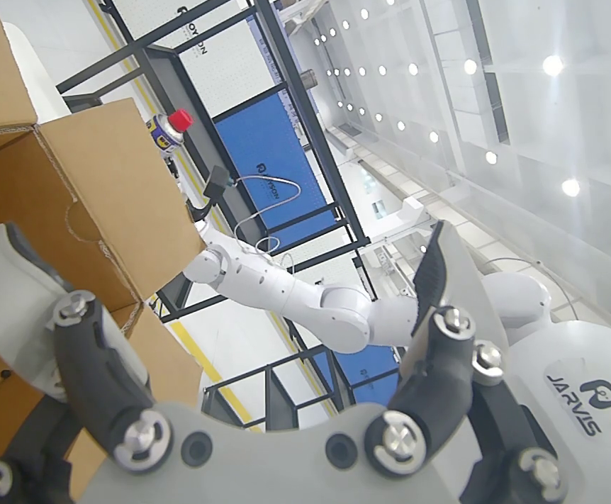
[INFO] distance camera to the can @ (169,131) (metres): 0.5
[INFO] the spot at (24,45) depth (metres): 0.5
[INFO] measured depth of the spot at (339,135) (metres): 6.7
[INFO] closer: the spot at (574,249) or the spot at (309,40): spot at (574,249)
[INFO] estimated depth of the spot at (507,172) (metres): 5.4
